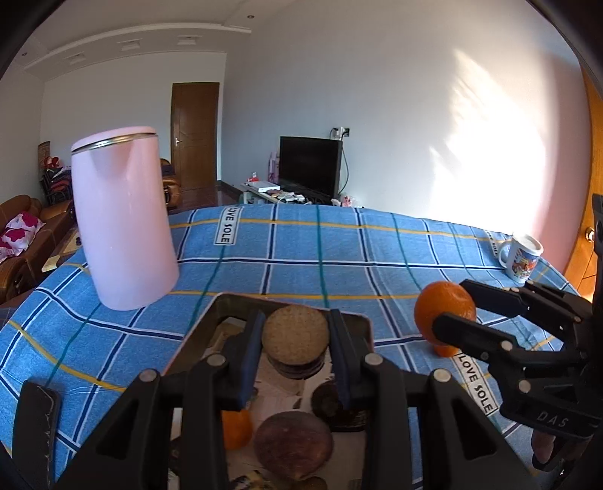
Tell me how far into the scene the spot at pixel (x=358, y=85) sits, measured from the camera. 138.1 centimeters
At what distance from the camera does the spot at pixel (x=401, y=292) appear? 31.0 centimeters
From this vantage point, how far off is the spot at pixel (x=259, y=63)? 232.0 centimeters
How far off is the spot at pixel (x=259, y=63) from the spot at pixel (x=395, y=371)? 338.5 centimeters
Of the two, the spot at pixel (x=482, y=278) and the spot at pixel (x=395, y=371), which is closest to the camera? the spot at pixel (x=395, y=371)
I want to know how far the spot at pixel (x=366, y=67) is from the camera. 125.9 centimeters
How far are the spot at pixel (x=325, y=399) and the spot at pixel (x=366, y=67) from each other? 185.2 centimeters
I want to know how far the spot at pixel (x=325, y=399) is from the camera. 14.4 centimeters
